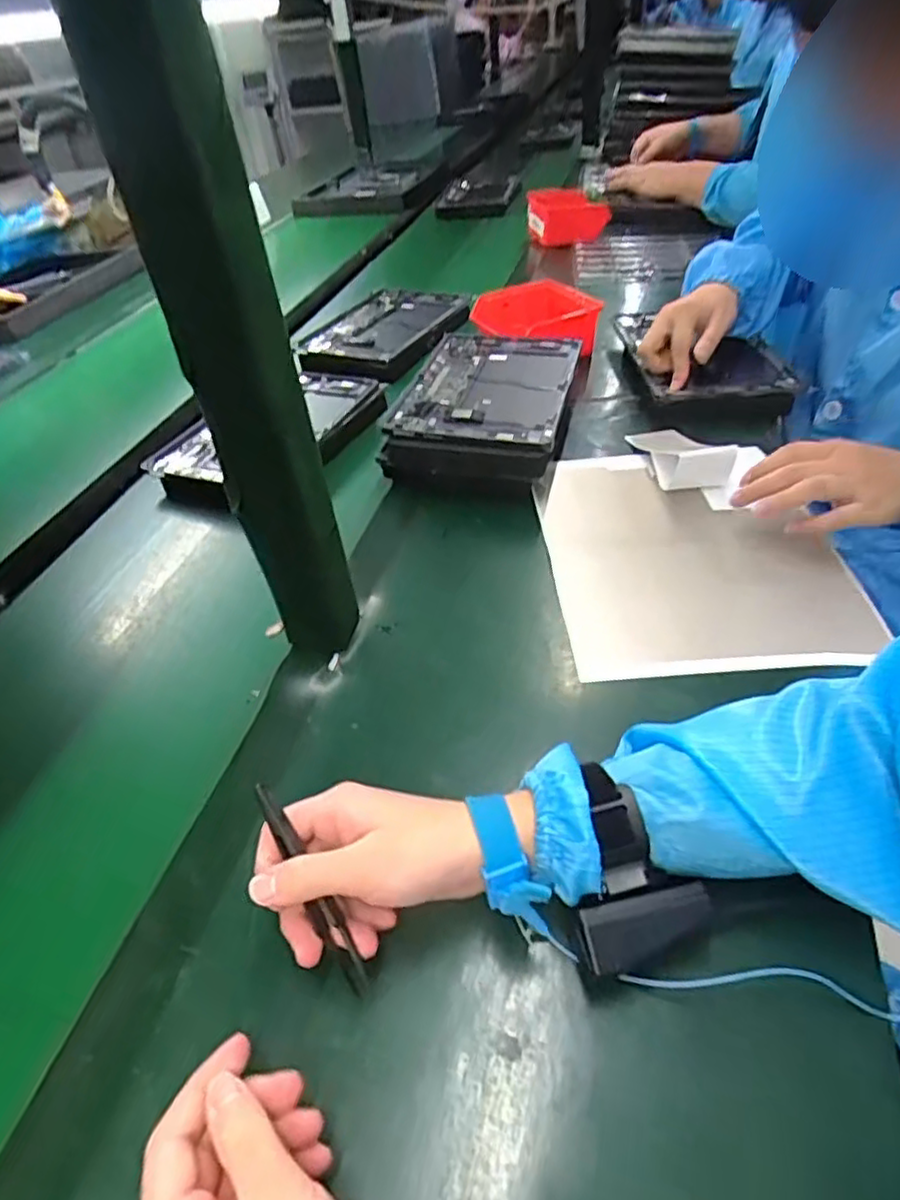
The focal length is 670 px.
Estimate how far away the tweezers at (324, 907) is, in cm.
33.7
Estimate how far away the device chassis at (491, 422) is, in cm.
72.9
